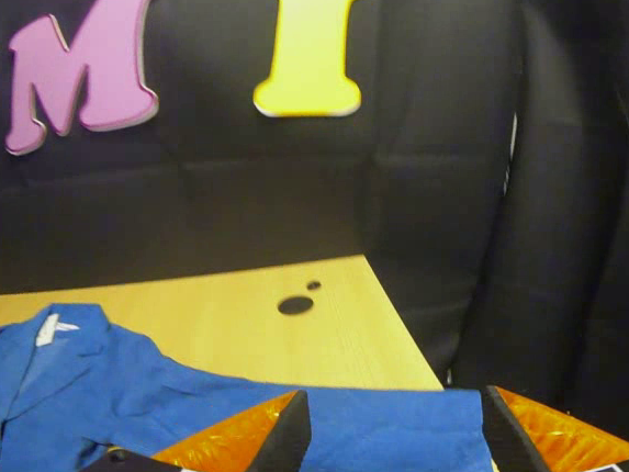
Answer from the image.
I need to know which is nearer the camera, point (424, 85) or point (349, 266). point (424, 85)
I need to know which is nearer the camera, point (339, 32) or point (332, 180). point (339, 32)
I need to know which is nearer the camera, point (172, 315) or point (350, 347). point (350, 347)
